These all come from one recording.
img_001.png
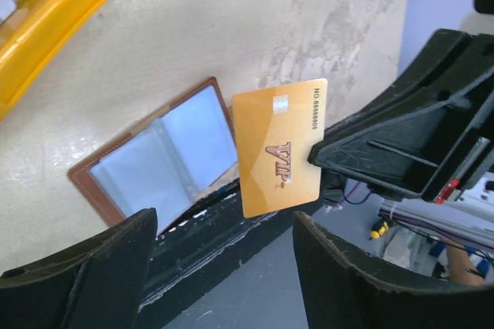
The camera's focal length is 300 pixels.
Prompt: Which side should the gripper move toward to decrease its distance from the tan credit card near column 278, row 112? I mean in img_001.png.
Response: right

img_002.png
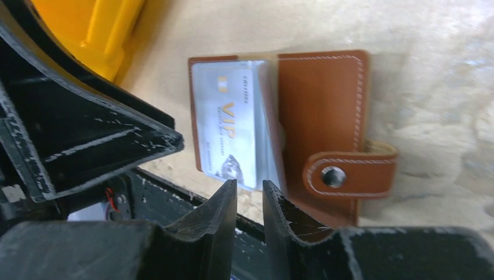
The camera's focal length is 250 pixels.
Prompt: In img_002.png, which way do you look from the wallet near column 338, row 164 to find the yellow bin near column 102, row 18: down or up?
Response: up

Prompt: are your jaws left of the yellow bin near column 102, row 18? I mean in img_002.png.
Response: no

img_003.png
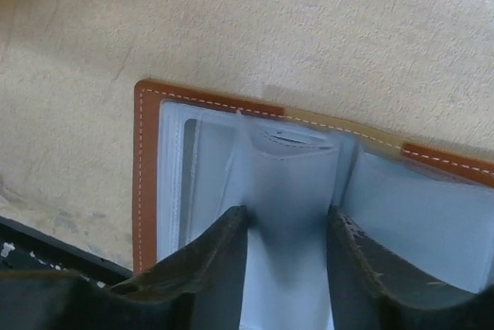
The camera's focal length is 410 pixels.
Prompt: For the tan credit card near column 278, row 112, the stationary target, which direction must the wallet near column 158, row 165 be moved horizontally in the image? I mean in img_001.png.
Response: right

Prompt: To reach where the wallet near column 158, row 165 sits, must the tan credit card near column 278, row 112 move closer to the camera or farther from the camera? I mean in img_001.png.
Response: farther

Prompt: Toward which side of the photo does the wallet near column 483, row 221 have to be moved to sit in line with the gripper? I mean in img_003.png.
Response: left

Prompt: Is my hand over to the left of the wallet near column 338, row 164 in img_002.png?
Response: yes

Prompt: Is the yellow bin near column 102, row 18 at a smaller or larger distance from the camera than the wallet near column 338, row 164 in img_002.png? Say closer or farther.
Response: farther

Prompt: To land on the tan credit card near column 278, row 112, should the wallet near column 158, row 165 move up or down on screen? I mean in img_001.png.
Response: up

